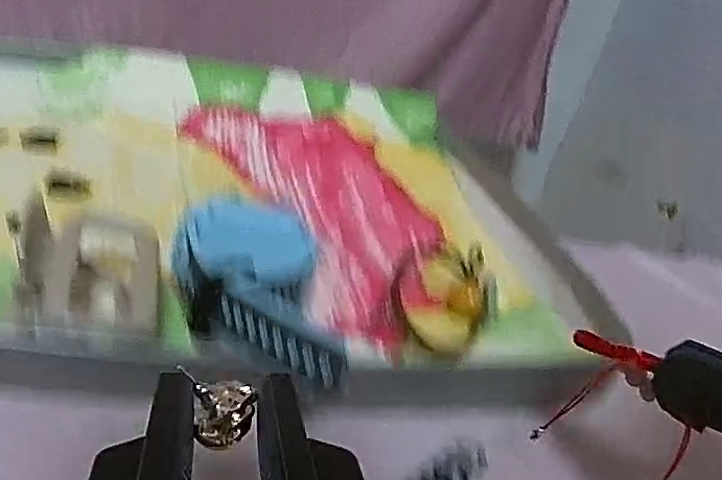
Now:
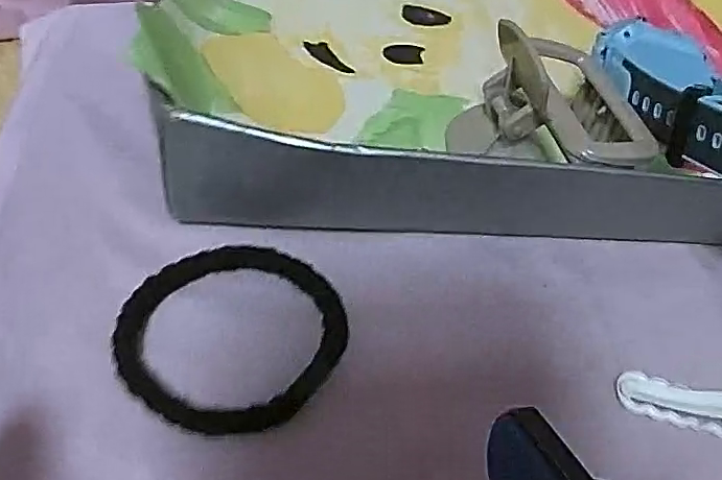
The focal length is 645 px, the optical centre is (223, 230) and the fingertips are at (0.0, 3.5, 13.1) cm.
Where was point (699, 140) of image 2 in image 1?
[230, 319]
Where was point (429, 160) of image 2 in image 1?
out of view
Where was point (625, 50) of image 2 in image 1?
[194, 232]
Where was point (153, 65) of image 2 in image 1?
out of view
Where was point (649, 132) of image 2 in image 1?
[186, 309]
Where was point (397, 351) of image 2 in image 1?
out of view
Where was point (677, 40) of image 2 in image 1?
[279, 215]
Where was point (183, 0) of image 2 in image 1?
out of view
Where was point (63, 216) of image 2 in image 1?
out of view
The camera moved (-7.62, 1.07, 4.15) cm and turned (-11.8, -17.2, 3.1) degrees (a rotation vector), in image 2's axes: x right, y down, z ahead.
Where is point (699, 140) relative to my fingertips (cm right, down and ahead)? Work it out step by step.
Match in image 1: (230, 319)
Lens distortion: too large to triangulate
Depth by eye ≈ 14.5 cm
Right of the camera ≈ 13.5 cm
Down from the camera ≈ -2.6 cm
Offset = (right, down, depth) − fingertips = (13.5, -2.6, 14.5) − (0.0, 3.5, 13.1) = (13.5, -6.1, 1.4) cm
Would closing now pinch that exact spot? no
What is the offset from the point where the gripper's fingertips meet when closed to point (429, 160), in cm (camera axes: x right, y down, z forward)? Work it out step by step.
Match in image 1: out of view, so can't triangulate
Depth by eye ≈ 15.0 cm
Right of the camera ≈ 5.0 cm
Down from the camera ≈ -1.7 cm
Offset = (right, down, depth) − fingertips = (5.0, -1.7, 15.0) − (0.0, 3.5, 13.1) = (5.0, -5.2, 1.9) cm
Would closing now pinch that exact spot? no
